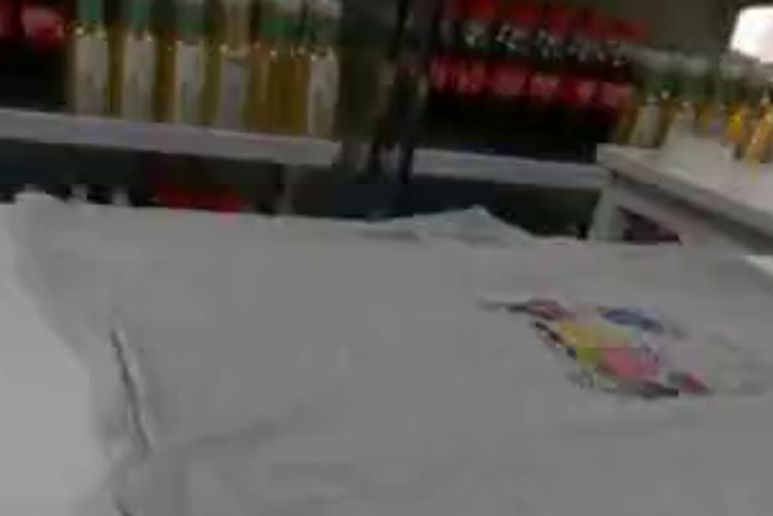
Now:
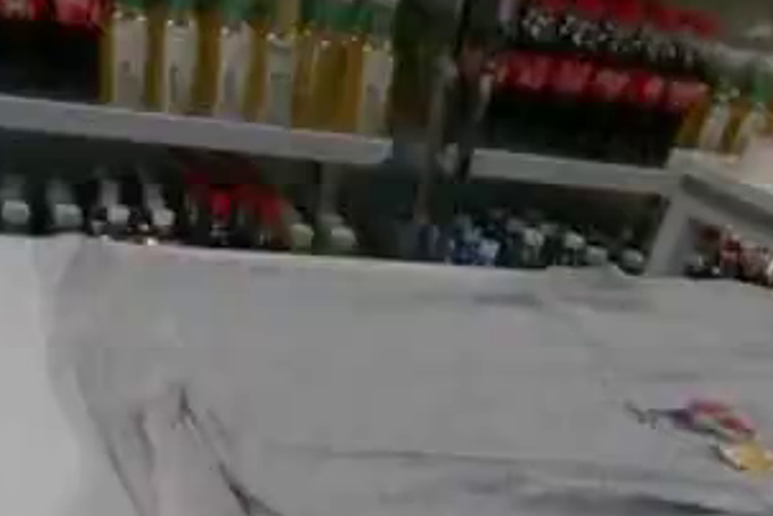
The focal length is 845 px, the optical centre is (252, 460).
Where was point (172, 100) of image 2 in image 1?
[133, 109]
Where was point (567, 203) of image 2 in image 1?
[514, 201]
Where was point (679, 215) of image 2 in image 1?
[609, 206]
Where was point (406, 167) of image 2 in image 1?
[354, 167]
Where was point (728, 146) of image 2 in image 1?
[656, 144]
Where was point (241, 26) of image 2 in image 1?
[195, 40]
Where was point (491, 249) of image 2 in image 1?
hidden
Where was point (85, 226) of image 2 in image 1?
hidden
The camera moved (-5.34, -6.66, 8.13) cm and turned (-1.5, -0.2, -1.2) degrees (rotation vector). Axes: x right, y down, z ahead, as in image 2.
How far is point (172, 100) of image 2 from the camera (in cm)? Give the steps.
Same point in image 1: (133, 109)
Lens distortion: small
With the camera's turn undone = (133, 109) rotated by (1.5, 0.2, 1.2) degrees = (142, 81)
Shift in x = 142 − 172 = -30 px
Pixels from centre = 142 − 252 = -110 px
Depth = (focal length × move right − pixels from centre × move ahead) ÷ shift = (845 × (-5.34) − (-110) × 8.13) ÷ (-30) = (-4512.3 − (-894.3)) ÷ (-30) = -3618 ÷ (-30) = 120.6 cm
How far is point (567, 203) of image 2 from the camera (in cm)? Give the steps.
Same point in image 1: (514, 201)
Lens distortion: small
With the camera's turn undone = (514, 201) rotated by (1.5, 0.2, 1.2) degrees = (525, 182)
Shift in x = 525 − 567 = -42 px
Pixels from centre = 525 − 252 = 273 px
Depth = (focal length × move right − pixels from centre × move ahead) ÷ shift = (845 × (-5.34) − 273 × 8.13) ÷ (-42) = (-4512.3 − 2219.49) ÷ (-42) = -6731.79 ÷ (-42) = 160.3 cm
